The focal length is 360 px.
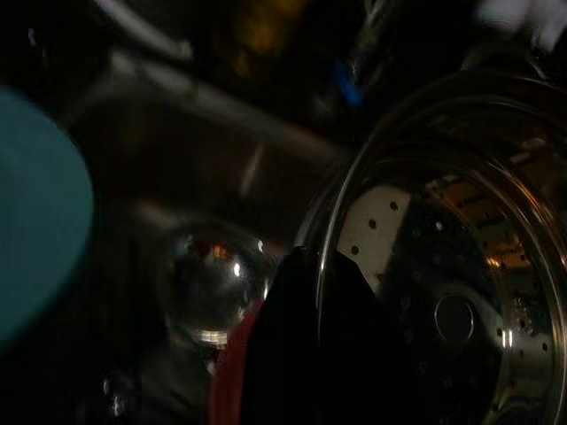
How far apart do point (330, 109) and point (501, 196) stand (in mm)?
323

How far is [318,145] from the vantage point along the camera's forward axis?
0.46 meters

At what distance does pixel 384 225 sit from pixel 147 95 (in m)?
0.32

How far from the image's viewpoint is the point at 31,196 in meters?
0.21

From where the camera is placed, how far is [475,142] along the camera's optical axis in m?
0.16

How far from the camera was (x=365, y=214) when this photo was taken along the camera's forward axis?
6.20 inches

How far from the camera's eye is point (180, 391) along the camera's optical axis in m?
0.37

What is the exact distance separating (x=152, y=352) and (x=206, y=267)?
0.12 metres

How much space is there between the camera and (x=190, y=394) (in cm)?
37.1

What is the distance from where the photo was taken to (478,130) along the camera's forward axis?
0.517ft

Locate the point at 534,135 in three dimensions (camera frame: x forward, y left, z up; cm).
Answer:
(15.9, -11.2, 3.1)

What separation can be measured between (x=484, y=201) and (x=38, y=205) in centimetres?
24.6

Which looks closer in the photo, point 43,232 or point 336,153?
point 43,232

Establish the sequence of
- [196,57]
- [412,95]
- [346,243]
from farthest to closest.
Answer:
[196,57] → [346,243] → [412,95]

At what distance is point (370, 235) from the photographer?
0.518 ft

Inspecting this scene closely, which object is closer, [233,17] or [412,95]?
[412,95]

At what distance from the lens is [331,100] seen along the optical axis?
471 millimetres

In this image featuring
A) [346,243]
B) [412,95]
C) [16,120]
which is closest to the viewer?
[412,95]

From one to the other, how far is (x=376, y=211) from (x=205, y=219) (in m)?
0.35

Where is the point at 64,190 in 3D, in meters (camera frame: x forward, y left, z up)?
(0.217, 0.134, 0.009)

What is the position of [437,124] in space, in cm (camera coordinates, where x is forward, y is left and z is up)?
(14.9, -6.4, 3.4)

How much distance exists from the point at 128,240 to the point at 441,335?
37.7cm

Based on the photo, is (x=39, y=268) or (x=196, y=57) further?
(x=196, y=57)
